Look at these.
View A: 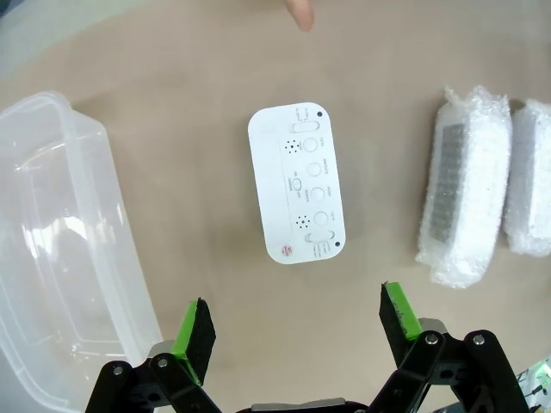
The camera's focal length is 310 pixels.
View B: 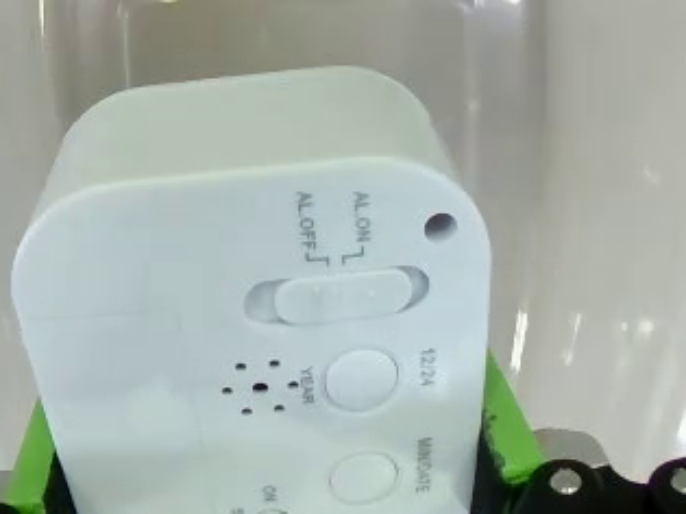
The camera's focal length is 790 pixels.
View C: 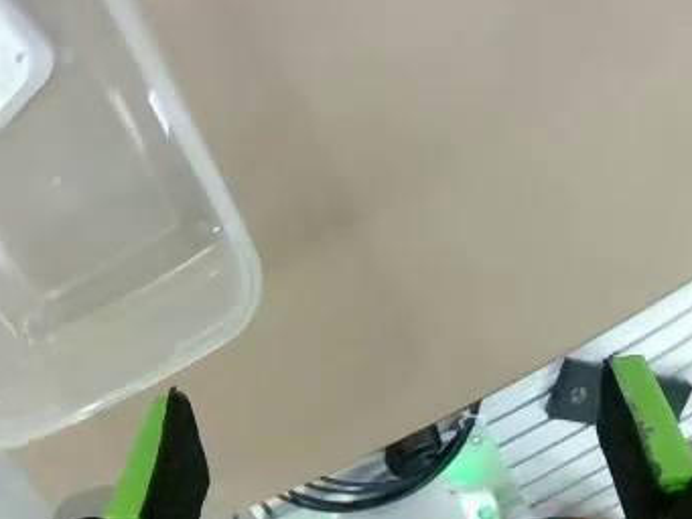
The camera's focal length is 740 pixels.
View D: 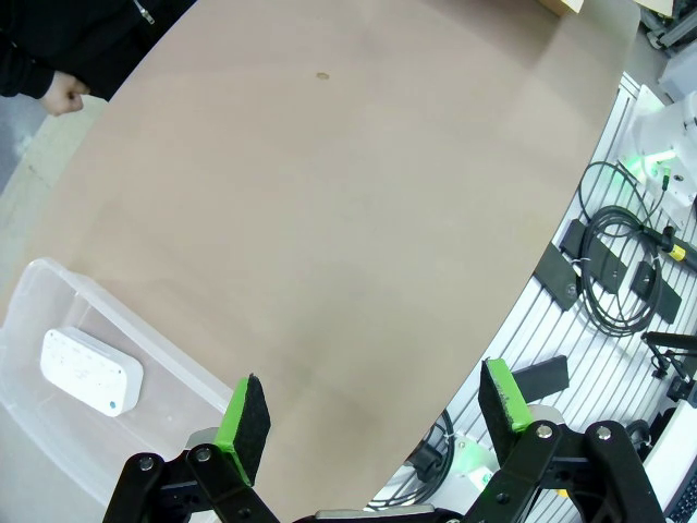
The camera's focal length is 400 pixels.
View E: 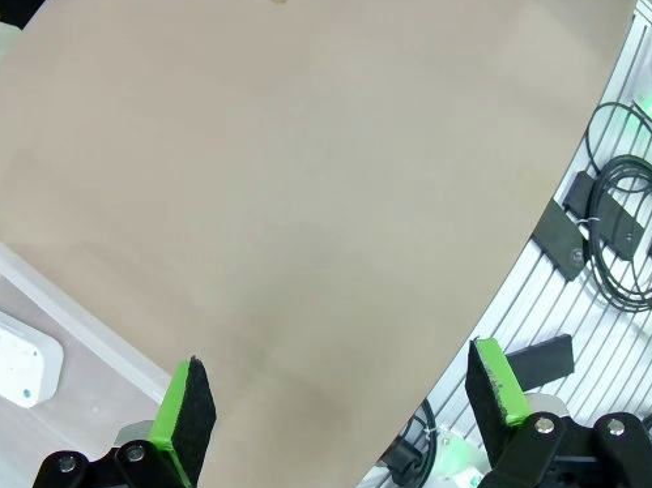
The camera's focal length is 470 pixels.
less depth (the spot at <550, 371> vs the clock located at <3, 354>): The clock located at <3, 354>
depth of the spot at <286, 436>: 45.0 cm
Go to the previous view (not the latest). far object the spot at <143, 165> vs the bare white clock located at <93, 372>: The spot at <143, 165>
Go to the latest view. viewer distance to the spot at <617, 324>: 63.8 cm
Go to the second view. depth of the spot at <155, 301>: 10.6 cm
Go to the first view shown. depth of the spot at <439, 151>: 26.8 cm
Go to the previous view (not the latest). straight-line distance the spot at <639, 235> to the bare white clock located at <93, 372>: 91.7 cm
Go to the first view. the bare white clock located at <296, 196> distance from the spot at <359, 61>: 15.9 cm
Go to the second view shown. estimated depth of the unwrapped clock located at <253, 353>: 11.2 cm
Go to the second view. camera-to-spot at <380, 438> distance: 12.3 cm
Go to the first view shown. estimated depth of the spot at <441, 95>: 28.9 cm
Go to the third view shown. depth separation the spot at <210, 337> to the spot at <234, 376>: 12.0 cm
